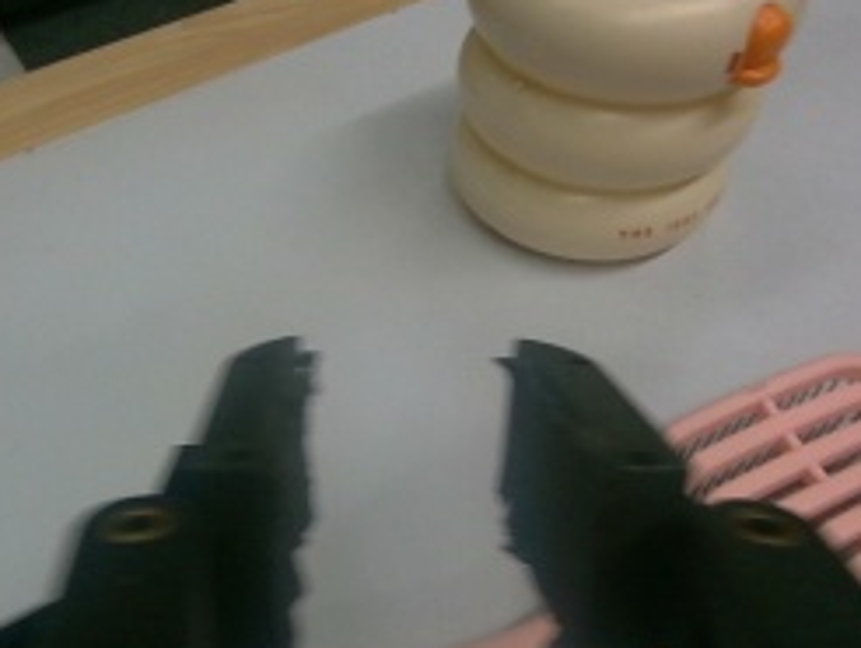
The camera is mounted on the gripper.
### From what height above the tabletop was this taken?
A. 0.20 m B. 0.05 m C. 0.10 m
A. 0.20 m

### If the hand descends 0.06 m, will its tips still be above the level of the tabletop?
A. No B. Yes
B. Yes

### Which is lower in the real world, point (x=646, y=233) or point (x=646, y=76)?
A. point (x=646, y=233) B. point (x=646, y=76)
A. point (x=646, y=233)

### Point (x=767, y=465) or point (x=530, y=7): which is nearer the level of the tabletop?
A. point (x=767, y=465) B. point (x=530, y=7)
A. point (x=767, y=465)

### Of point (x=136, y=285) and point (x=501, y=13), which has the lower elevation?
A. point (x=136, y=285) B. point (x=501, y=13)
A. point (x=136, y=285)

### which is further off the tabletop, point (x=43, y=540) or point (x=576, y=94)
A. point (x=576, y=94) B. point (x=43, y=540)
A. point (x=576, y=94)

